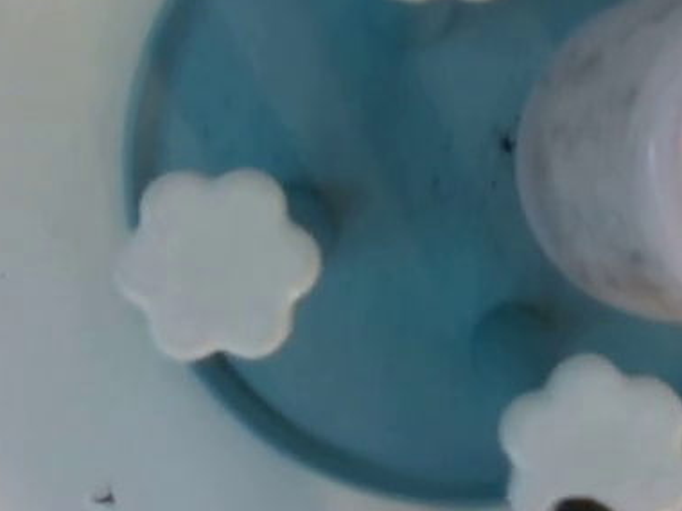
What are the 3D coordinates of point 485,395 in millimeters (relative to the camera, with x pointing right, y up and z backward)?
(44, -43, -327)

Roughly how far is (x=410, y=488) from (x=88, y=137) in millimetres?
141

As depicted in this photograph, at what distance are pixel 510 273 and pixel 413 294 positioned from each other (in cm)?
3.0

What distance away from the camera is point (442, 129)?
322 mm

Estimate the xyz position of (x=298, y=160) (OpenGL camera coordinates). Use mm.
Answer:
(-12, 28, -324)

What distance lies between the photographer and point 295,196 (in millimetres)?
318

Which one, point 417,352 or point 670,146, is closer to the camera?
point 670,146

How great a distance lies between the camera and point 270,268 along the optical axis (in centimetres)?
18.3

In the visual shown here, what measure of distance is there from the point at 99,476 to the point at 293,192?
104mm

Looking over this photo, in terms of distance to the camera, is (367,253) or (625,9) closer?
(625,9)

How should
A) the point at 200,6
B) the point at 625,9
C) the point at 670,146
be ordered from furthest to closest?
the point at 200,6, the point at 625,9, the point at 670,146

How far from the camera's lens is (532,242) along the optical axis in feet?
1.06

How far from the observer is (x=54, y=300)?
12.96 inches

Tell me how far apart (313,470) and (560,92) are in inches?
5.87

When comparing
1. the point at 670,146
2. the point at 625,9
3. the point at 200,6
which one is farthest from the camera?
the point at 200,6

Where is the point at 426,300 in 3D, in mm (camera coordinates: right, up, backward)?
(26, -13, -325)

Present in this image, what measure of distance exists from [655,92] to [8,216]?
212 mm

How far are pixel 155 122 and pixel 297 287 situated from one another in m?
0.16

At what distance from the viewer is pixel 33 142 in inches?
12.87

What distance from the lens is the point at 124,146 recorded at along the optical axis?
326 mm

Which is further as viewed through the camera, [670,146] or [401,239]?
[401,239]

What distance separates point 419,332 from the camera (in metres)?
0.33

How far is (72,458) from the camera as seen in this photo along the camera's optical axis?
332mm
